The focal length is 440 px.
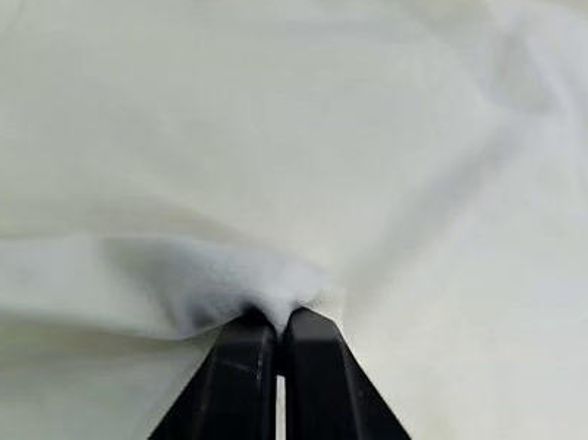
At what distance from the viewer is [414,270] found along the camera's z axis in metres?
0.138

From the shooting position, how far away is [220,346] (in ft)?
0.231

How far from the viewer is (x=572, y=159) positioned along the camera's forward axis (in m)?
0.193

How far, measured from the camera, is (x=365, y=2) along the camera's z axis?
0.592ft

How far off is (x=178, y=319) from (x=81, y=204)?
38 mm

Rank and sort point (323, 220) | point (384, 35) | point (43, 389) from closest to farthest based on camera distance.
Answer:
point (43, 389) < point (323, 220) < point (384, 35)

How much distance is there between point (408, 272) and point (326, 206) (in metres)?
0.033

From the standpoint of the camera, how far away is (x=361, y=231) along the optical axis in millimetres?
137

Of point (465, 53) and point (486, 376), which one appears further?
point (465, 53)

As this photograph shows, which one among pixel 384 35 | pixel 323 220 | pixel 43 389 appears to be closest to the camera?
pixel 43 389

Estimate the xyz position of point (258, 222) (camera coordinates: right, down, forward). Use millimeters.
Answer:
(-10, 1, 121)

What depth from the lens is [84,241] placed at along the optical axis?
9.8 centimetres

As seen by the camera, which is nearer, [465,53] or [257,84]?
[257,84]

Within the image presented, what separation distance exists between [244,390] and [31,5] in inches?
4.76

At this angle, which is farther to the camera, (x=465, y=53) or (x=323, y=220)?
(x=465, y=53)

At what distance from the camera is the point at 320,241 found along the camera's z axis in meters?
0.128

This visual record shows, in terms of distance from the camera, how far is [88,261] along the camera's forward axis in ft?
0.308

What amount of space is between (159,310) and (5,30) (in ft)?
0.284

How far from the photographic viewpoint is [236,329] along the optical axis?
7.4 cm

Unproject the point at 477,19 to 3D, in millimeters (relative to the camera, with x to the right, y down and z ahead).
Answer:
(76, -82, 202)

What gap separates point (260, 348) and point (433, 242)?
9.2 cm

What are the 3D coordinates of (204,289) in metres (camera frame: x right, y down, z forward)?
(-0.018, 0.014, 0.090)

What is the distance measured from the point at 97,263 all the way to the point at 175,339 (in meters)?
0.023
